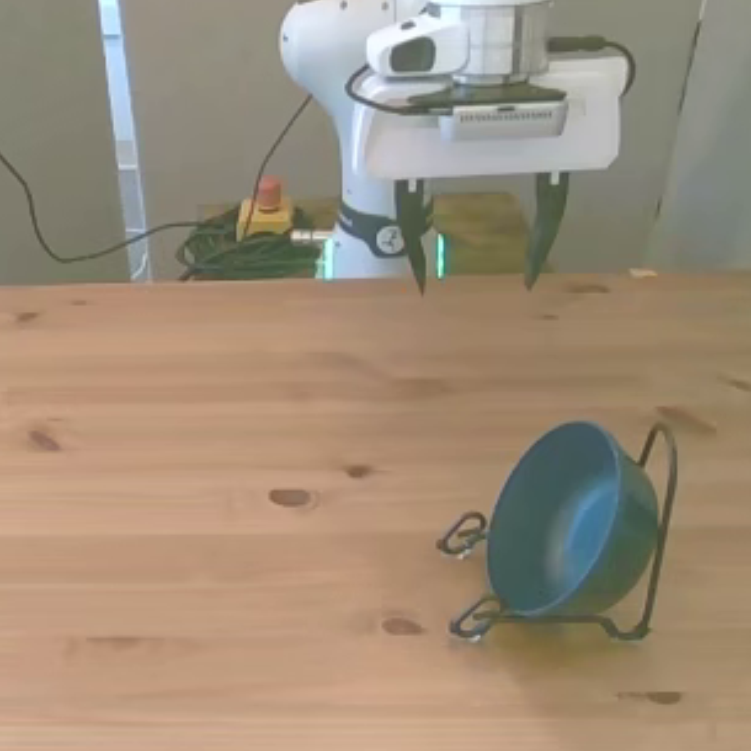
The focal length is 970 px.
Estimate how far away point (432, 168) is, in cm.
72.4
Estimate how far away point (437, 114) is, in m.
0.71
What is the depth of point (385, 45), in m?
0.69
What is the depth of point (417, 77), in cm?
68.0
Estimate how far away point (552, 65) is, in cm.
70.2
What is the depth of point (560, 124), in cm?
70.8
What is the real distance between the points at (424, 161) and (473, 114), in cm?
4.8
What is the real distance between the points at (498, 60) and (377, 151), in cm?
10.6
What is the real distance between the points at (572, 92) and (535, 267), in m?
0.14
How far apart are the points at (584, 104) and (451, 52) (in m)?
0.11
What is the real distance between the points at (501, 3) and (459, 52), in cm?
4.1
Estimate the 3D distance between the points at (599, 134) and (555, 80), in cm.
5.4
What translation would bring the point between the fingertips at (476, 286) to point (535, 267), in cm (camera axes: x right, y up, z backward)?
4.2, 1.4, 2.1
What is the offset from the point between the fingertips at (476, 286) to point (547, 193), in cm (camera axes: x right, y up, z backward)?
4.3, 6.8, 4.9
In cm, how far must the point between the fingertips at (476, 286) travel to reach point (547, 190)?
9.5
